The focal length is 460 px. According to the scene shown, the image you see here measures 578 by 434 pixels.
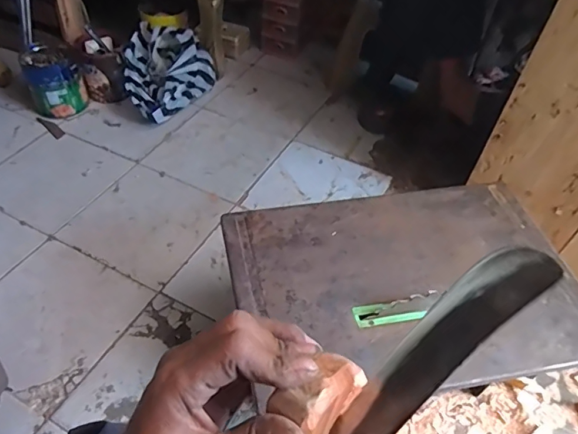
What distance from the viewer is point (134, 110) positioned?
131.0cm

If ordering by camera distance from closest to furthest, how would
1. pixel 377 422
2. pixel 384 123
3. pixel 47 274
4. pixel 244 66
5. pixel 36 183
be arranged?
pixel 377 422 → pixel 47 274 → pixel 36 183 → pixel 384 123 → pixel 244 66

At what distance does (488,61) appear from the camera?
1456 mm

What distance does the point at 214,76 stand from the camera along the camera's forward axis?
140.0 cm

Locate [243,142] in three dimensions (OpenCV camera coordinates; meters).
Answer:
(-0.128, -0.203, 1.278)

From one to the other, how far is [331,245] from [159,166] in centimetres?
64.0

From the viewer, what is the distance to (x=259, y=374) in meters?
0.233

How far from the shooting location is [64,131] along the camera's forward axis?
3.992ft

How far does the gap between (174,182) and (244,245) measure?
0.511 m

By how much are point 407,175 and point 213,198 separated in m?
0.522

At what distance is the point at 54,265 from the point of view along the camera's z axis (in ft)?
3.011

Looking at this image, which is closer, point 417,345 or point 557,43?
point 417,345

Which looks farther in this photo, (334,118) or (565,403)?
(334,118)

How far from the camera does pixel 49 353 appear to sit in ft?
2.570

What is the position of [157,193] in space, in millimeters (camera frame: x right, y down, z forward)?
(-319, -56, 1098)

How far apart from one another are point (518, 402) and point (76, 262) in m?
0.880

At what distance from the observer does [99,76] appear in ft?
4.235

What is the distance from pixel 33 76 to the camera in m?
1.228

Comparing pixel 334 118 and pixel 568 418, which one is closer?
pixel 568 418

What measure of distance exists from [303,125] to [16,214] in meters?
0.785

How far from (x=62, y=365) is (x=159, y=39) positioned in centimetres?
94.9

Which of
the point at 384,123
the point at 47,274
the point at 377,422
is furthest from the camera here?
the point at 384,123

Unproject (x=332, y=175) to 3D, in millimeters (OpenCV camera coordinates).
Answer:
(108, -104, 1184)
